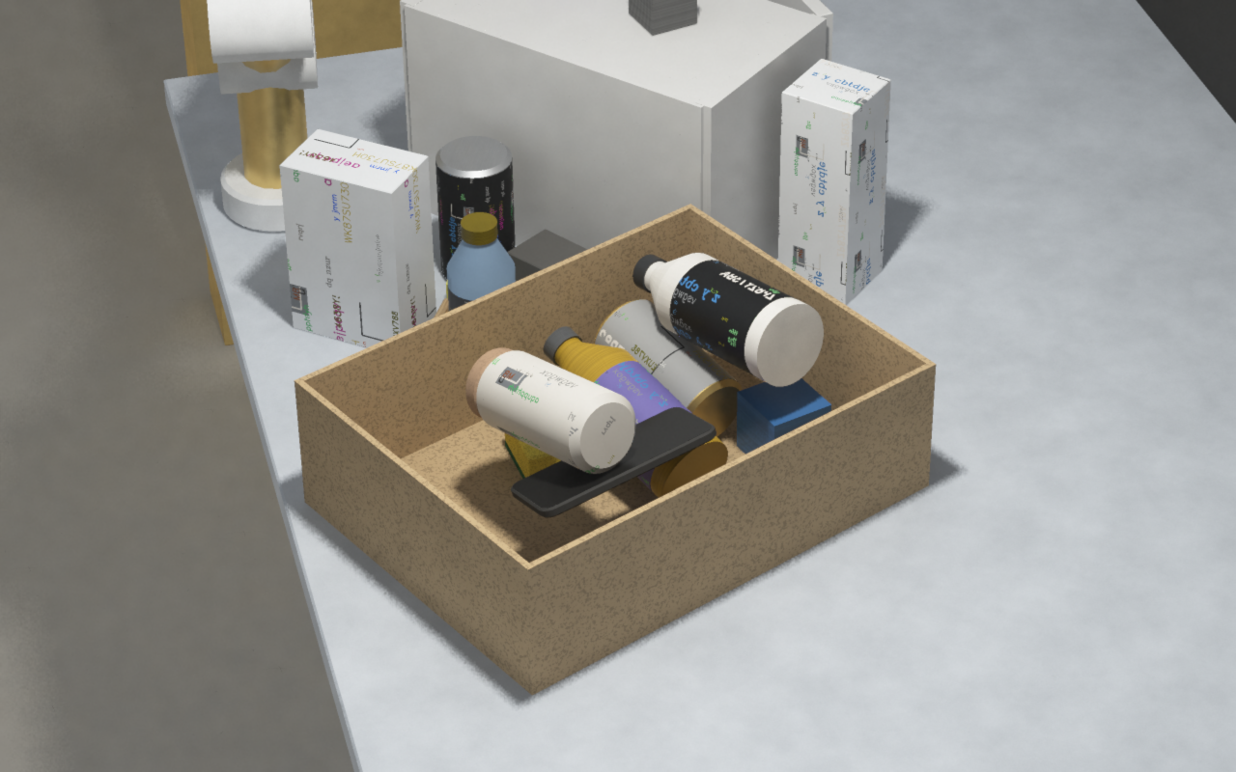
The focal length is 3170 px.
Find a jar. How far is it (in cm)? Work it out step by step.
Position in the image: (551, 409)
Endpoints: (533, 446), (567, 371)
Size in pixels = sqrt((567 - 533)^2 + (446 - 371)^2) = 82 px
Physical size ≈ 6.2 cm
Distance = focal length * physical size / size in pixels = 3170 * 6.2 / 82 = 239.7 cm
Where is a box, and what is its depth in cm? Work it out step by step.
Position in the image: (833, 177)
Endpoints: (781, 179), (886, 184)
Size in pixels = sqrt((886 - 781)^2 + (184 - 179)^2) = 105 px
Physical size ≈ 9.3 cm
Distance = focal length * physical size / size in pixels = 3170 * 9.3 / 105 = 280.8 cm
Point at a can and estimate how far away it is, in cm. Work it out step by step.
Position in the image: (473, 189)
Endpoints: (438, 208), (513, 204)
Size in pixels = sqrt((513 - 438)^2 + (208 - 204)^2) = 75 px
Physical size ≈ 6.4 cm
Distance = focal length * physical size / size in pixels = 3170 * 6.4 / 75 = 270.5 cm
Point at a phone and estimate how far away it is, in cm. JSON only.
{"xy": [640, 458], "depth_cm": 239.3}
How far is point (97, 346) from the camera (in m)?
4.346
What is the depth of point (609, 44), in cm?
270.1
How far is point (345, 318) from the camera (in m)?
2.695
